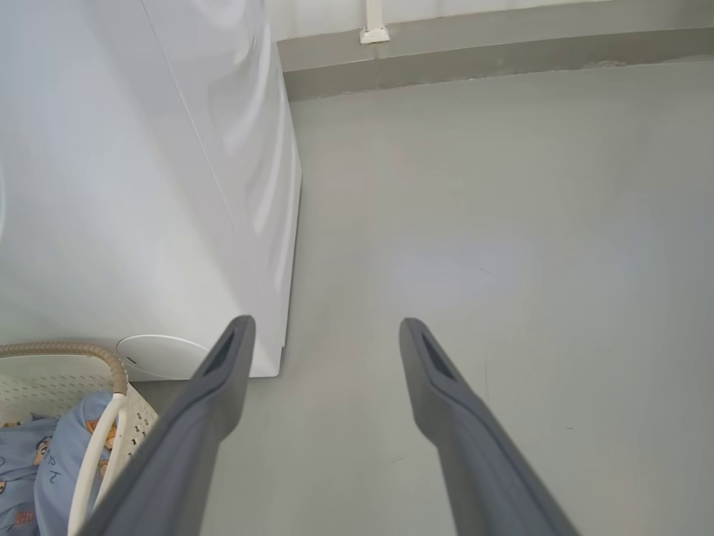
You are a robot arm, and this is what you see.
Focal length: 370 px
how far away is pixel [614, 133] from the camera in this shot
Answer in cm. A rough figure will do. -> 69
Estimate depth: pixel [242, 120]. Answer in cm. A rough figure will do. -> 32
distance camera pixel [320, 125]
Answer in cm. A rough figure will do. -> 81
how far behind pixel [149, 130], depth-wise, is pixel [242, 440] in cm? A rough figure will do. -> 20
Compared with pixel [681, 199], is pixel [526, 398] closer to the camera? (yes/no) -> Yes
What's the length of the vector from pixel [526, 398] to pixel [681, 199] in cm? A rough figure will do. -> 42
